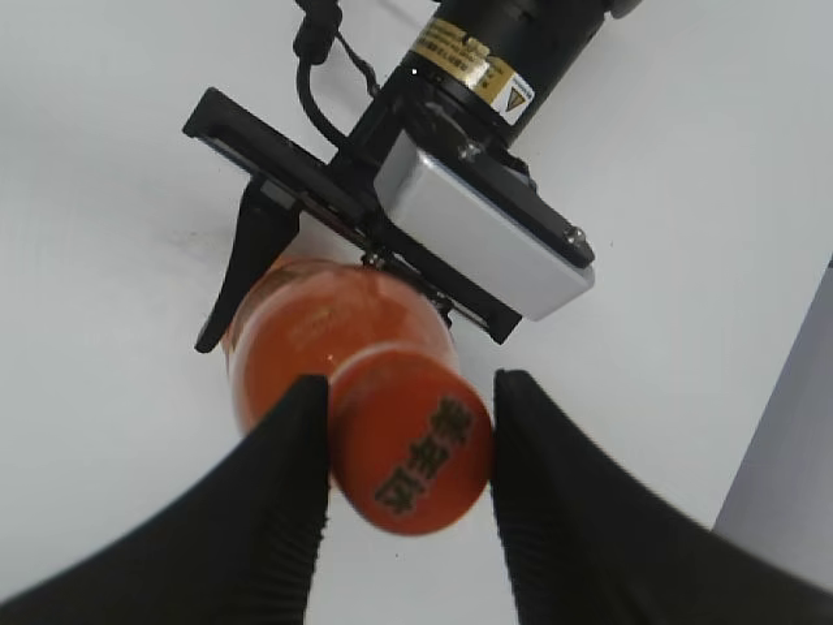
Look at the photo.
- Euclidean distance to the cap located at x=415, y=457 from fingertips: 0.5 inches
